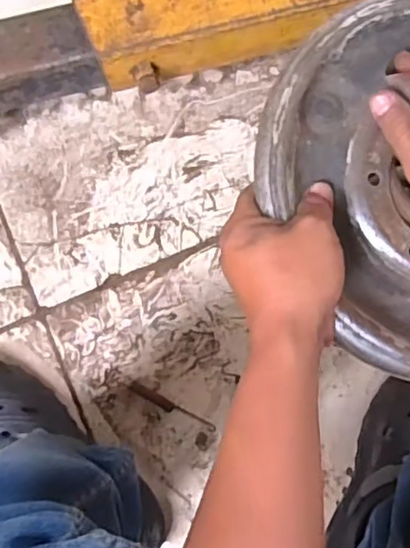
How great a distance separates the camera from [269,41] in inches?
23.88

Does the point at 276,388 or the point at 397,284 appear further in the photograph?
the point at 397,284

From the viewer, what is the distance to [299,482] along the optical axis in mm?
307

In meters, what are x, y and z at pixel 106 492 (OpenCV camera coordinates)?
(-0.077, 0.176, 0.516)

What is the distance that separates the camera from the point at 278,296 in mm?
351

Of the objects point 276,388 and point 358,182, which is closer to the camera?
point 276,388

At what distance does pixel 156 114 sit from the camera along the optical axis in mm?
749

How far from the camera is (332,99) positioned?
42.8cm

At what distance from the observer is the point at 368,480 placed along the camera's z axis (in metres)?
0.600

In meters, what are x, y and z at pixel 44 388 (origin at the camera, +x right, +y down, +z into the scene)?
(-0.170, 0.123, 0.695)

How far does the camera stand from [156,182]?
738 millimetres

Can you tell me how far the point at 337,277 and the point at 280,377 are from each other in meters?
0.075

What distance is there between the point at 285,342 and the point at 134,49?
37.2 cm

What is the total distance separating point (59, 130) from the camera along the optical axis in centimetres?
75.2

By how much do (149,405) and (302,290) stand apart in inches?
15.47

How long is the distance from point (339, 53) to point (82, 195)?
1.325 ft

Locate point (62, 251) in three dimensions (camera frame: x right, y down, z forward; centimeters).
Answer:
(-15.9, -2.6, 73.5)

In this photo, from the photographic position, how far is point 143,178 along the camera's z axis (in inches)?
29.14

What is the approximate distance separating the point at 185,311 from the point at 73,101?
0.281 m

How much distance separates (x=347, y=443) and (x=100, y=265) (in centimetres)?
34.2
